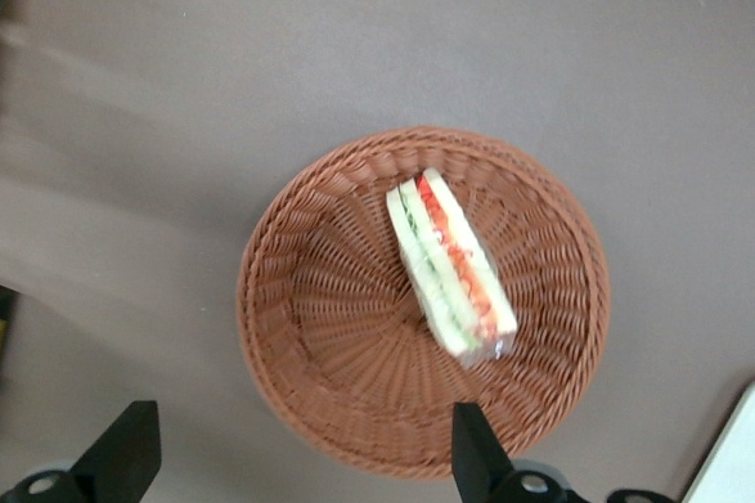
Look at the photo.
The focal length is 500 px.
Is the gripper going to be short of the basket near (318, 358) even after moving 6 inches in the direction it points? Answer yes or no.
Yes.
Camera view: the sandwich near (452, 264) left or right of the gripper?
Right.
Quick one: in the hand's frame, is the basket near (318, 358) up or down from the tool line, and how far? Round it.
Down: 0.09 meters.
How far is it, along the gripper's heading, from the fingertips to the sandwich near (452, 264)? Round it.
0.19 meters.
